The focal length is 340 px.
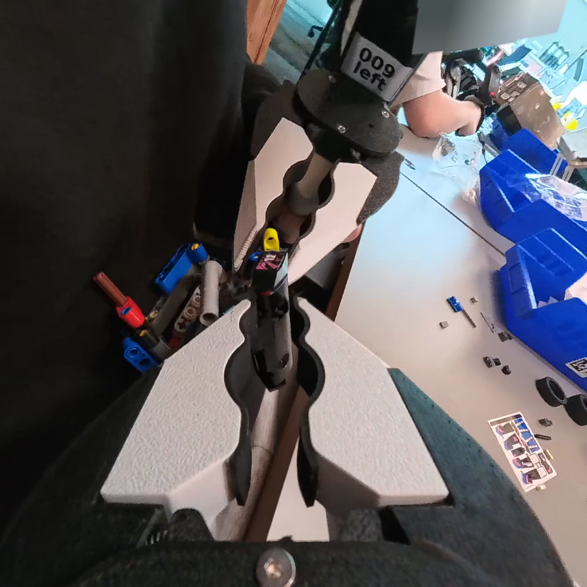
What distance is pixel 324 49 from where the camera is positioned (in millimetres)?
2042

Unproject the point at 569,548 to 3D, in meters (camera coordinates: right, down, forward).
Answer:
(0.286, 0.268, 0.346)

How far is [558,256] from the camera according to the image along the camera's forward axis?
2.209 feet

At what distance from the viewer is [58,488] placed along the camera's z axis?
2.26 inches

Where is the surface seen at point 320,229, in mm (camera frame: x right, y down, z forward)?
(13, -32, 184)

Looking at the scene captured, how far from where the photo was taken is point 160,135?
0.161 m

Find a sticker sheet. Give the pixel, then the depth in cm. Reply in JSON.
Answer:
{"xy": [522, 451], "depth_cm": 40.4}

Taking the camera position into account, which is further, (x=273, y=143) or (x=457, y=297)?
(x=457, y=297)

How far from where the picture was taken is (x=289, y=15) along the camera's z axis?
365.7 cm

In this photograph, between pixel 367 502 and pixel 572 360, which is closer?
pixel 367 502

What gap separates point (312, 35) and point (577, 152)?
10.623ft

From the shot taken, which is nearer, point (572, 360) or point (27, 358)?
point (27, 358)

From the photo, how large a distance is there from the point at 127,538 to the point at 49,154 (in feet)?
0.361

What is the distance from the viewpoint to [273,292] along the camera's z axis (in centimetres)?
13.2

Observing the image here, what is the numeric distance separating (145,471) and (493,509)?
0.212 ft

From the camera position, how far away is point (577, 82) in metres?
4.570

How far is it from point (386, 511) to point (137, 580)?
42mm

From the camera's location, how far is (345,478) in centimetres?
6.3
